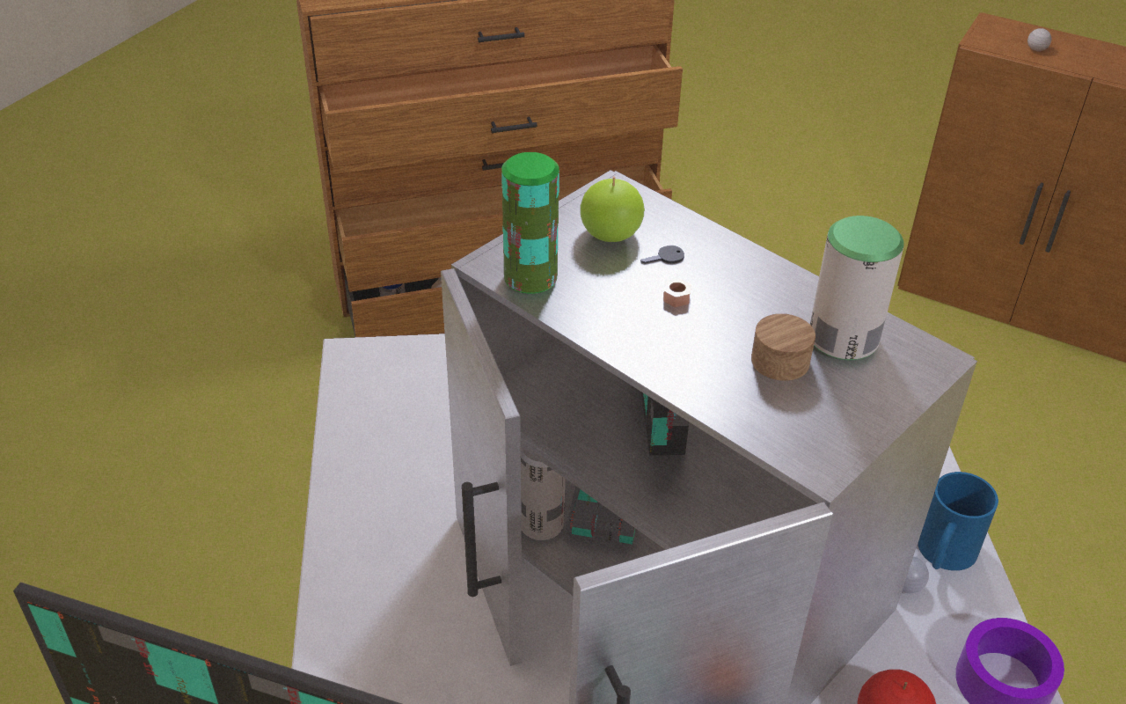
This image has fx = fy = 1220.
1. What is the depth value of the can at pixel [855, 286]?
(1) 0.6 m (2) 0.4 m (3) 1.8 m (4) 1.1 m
(4)
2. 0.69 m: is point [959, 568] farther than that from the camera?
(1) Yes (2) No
(1)
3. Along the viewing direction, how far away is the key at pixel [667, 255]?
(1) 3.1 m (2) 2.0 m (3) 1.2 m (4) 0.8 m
(3)
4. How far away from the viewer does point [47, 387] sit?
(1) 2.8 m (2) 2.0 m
(1)
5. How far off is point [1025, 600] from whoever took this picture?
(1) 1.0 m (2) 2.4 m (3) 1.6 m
(2)
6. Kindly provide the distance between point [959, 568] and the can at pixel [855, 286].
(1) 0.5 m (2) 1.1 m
(1)
